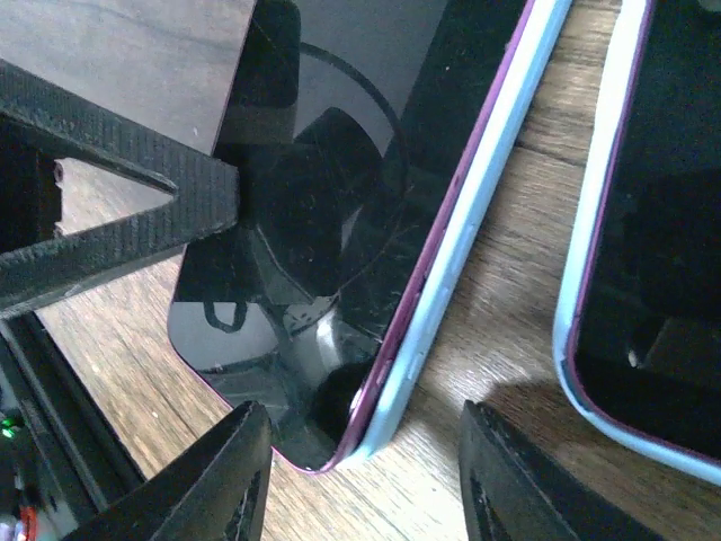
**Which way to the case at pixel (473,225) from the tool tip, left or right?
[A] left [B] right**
[B]

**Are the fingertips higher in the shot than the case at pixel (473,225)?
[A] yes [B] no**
[B]

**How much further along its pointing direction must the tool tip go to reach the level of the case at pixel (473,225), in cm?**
1.0 cm

